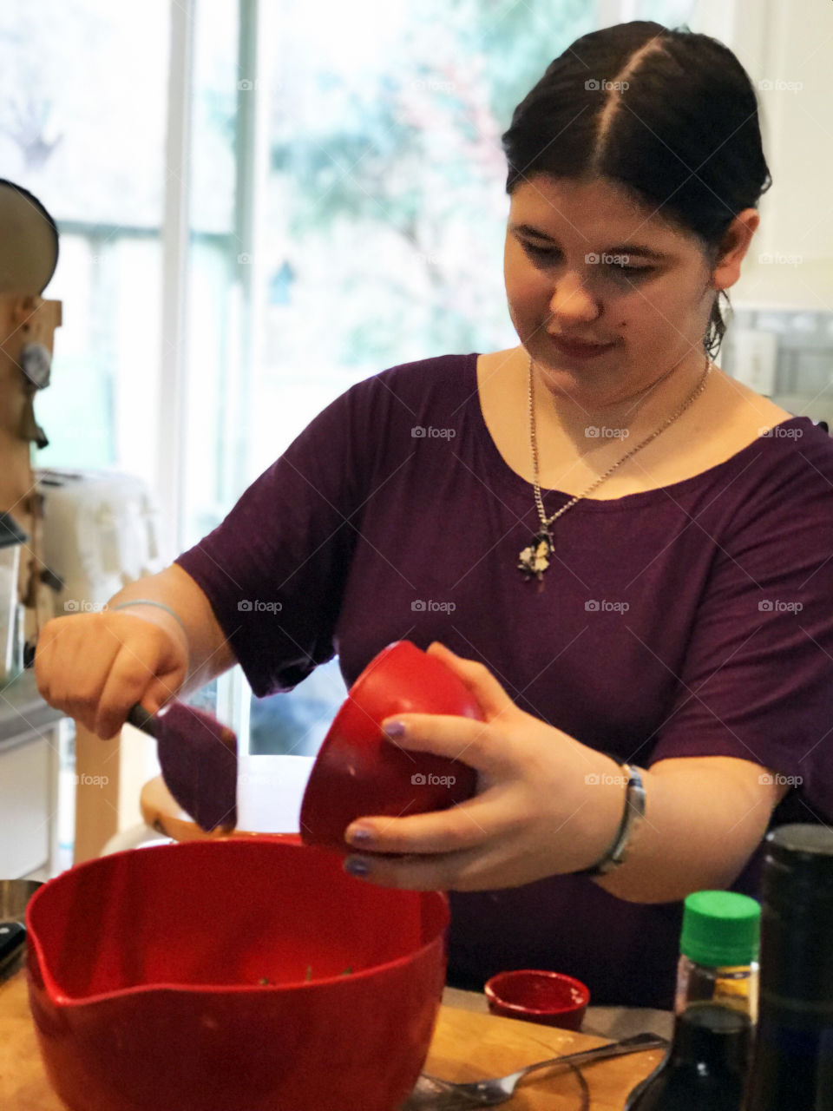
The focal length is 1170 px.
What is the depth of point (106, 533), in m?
2.014
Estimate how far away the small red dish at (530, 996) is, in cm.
80.0
